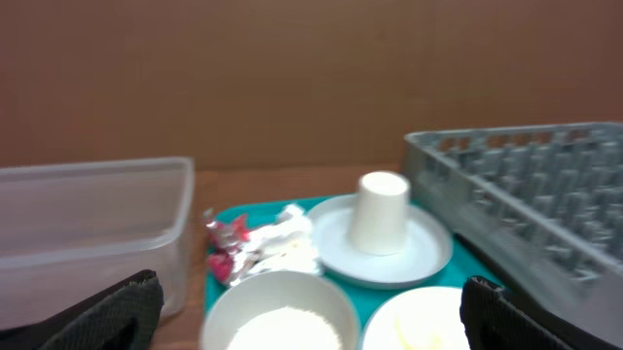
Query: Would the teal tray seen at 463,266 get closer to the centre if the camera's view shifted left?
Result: No.
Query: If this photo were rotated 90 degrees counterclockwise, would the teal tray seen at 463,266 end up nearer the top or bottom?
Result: Top.
